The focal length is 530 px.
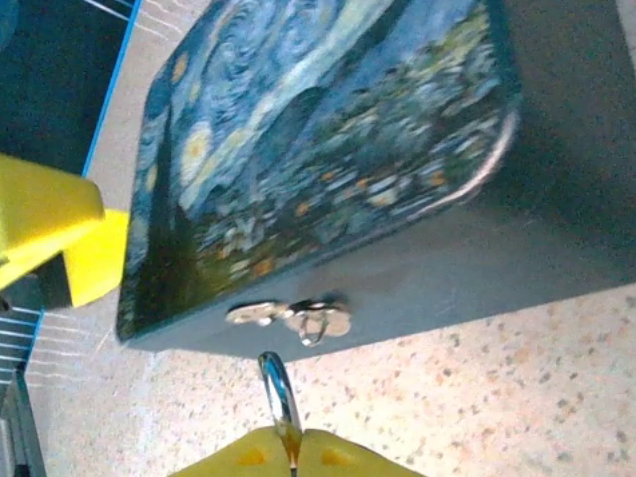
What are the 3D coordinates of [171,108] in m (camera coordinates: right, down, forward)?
(-0.059, -0.052, 0.212)

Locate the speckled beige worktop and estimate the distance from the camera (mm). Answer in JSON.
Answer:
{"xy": [581, 393], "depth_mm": 135}

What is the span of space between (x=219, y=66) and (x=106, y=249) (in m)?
0.135

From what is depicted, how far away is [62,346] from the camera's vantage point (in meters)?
0.548

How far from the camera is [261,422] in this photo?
0.774 feet

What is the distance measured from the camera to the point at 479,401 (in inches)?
6.16

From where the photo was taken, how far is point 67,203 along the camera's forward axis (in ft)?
0.563

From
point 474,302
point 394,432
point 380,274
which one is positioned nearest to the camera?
point 380,274

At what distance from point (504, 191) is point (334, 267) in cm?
4.1

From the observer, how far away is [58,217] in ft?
0.551

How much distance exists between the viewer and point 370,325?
0.554 ft

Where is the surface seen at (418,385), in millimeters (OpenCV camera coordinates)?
(34, 49, 175)

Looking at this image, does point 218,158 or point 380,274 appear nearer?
point 380,274

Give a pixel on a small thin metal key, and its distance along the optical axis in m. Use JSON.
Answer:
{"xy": [277, 400], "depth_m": 0.090}

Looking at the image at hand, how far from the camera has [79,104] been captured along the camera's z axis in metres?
0.702

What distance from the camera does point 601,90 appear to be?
11.6 centimetres

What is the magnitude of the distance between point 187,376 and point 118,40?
57.6 cm

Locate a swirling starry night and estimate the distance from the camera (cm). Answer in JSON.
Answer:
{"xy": [328, 112], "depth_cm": 12.2}

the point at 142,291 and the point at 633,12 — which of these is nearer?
the point at 633,12

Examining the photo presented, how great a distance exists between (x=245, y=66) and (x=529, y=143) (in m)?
0.104
